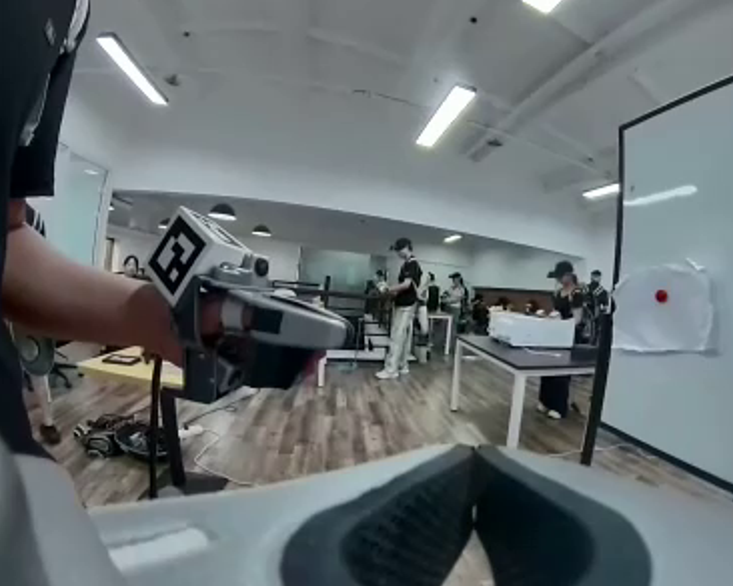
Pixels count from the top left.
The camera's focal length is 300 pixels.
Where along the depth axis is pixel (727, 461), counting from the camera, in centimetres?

Approx. 25 centimetres.

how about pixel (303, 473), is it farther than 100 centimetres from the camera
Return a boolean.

True

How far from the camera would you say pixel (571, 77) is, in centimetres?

Approx. 220 centimetres.

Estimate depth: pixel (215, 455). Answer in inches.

Approx. 80 inches.

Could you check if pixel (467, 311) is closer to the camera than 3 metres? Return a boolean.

False

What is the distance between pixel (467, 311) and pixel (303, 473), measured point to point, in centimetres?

Approx. 464 centimetres.

